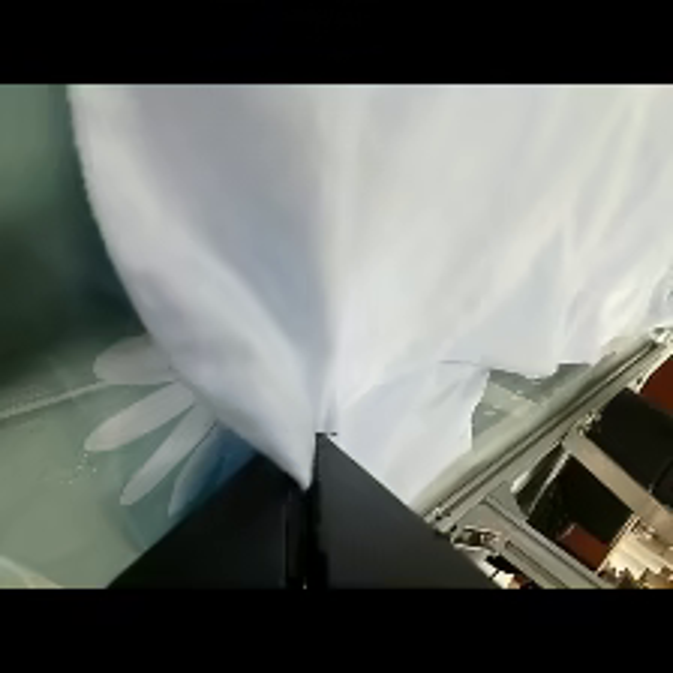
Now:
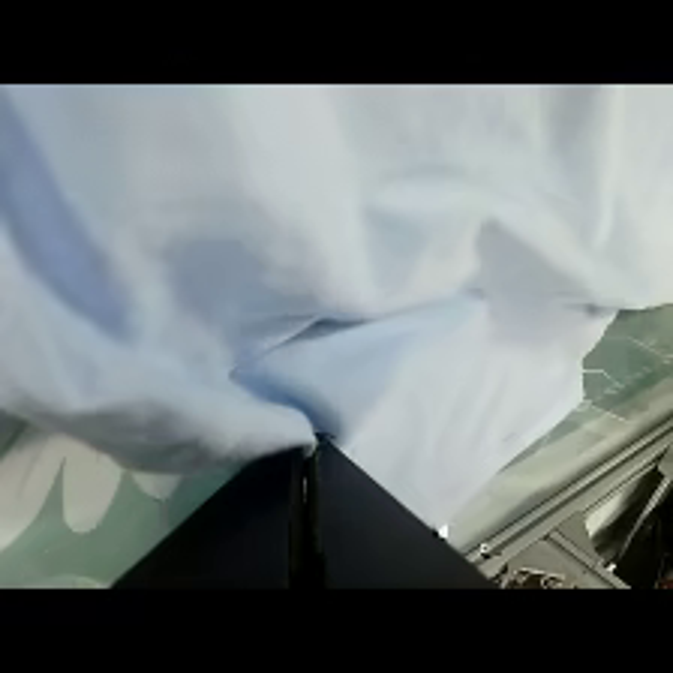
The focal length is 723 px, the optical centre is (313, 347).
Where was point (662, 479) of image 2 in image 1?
[563, 452]
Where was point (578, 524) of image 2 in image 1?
[506, 490]
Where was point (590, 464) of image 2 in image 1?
[514, 441]
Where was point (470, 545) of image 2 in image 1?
[426, 509]
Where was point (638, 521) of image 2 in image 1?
[542, 487]
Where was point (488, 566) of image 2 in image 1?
[441, 525]
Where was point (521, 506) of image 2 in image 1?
[464, 477]
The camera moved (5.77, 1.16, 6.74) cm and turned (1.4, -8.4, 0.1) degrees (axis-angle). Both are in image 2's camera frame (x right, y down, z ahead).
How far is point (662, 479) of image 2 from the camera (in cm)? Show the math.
Same point in image 1: (563, 452)
Lens distortion: small
Corrected for the turn = (563, 452) rotated by (-1.4, 8.4, -0.1) degrees = (691, 477)
Shift in x = 691 − 662 = 29 px
Pixels from centre = 691 − 313 = 378 px
Depth = (focal length × move right − pixels from centre × move ahead) ÷ shift = (723 × 5.77 − 378 × 6.74) ÷ 29 = (4171.71 − 2547.72) ÷ 29 = 1623.99 ÷ 29 = 56.0 cm
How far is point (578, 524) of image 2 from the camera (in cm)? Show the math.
Same point in image 1: (506, 490)
Lens distortion: small
Corrected for the turn = (506, 490) rotated by (-1.4, 8.4, -0.1) degrees = (627, 516)
Shift in x = 627 − 578 = 49 px
Pixels from centre = 627 − 313 = 314 px
Depth = (focal length × move right − pixels from centre × move ahead) ÷ shift = (723 × 5.77 − 314 × 6.74) ÷ 49 = (4171.71 − 2116.36) ÷ 49 = 2055.35 ÷ 49 = 41.9 cm
